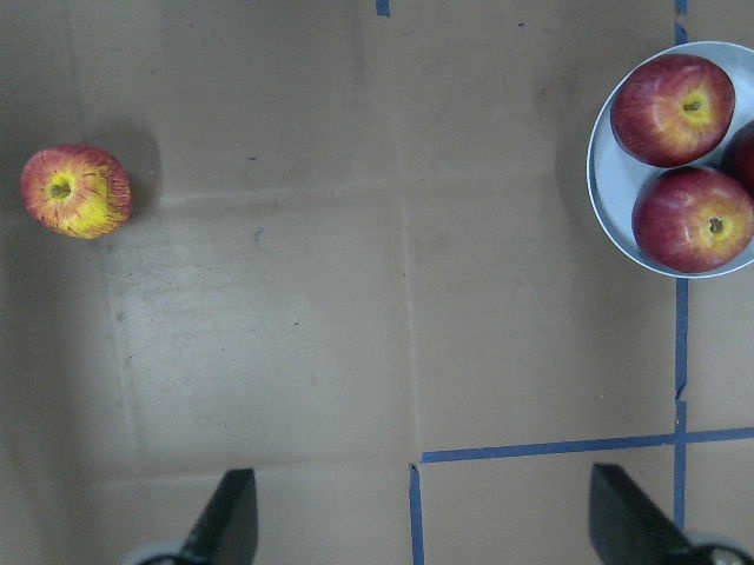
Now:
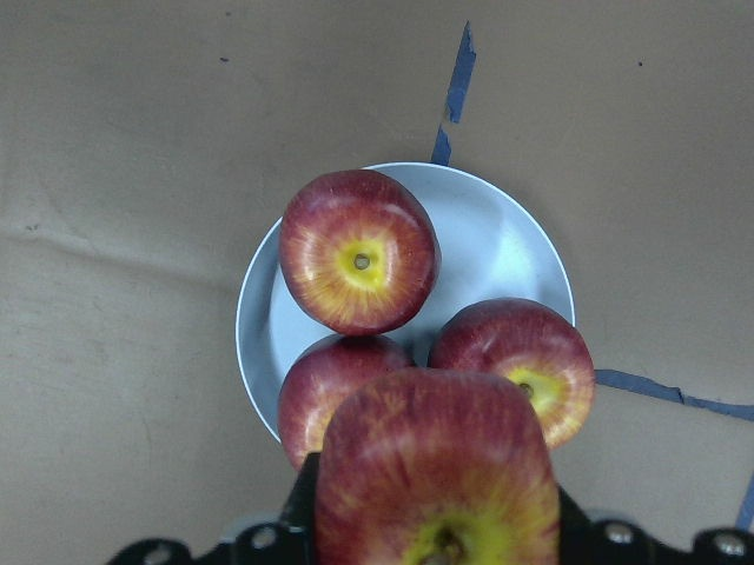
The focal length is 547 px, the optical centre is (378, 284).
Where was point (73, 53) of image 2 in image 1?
[422, 54]
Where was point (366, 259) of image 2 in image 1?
[698, 103]
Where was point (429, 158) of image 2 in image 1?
[674, 42]
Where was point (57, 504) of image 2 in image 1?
[486, 362]
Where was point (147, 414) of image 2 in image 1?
[531, 281]
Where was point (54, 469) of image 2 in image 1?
[479, 338]
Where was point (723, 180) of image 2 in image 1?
out of view
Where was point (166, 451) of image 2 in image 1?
[550, 302]
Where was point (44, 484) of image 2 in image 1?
[474, 351]
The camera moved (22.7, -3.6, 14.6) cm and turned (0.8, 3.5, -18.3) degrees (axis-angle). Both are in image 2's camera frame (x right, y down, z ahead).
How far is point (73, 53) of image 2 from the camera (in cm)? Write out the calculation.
Same point in image 1: (422, 54)
Lens distortion: small
Without the rotation = (422, 54) rotated by (-0.8, -3.5, 18.3) degrees = (457, 84)
Parallax in x = 457 - 73 = 384 px
Pixels from centre = 457 - 378 = 79 px
Depth = (focal length × move right - pixels from centre × move ahead) / parallax = (547 × 22.7 - 79 × 14.6) / 384 = (12416.9 - 1153.4) / 384 = 11263.5 / 384 = 29.3 cm
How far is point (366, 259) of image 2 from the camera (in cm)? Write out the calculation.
Same point in image 1: (698, 103)
Lens distortion: small
Without the rotation = (698, 103) rotated by (-0.8, -3.5, 18.3) degrees = (691, 218)
Parallax in x = 691 - 366 = 325 px
Pixels from centre = 691 - 378 = 313 px
Depth = (focal length × move right - pixels from centre × move ahead) / parallax = (547 × 22.7 - 313 × 14.6) / 325 = (12416.9 - 4569.8) / 325 = 7847.1 / 325 = 24.1 cm
